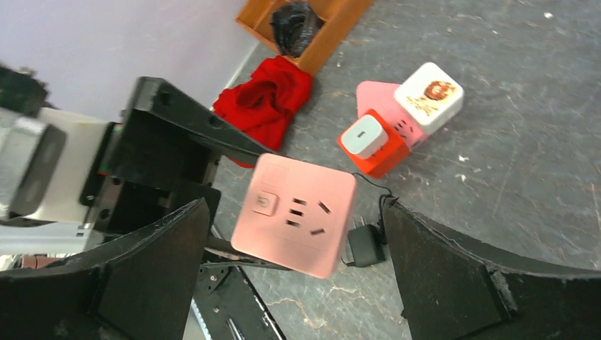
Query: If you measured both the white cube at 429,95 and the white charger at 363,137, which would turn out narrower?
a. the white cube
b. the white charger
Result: b
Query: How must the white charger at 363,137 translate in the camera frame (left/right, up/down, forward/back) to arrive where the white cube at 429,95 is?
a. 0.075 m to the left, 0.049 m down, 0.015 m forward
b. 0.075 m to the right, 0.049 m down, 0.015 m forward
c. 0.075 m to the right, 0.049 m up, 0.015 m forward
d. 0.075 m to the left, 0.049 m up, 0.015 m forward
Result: c
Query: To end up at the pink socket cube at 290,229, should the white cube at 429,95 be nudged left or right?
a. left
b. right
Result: a
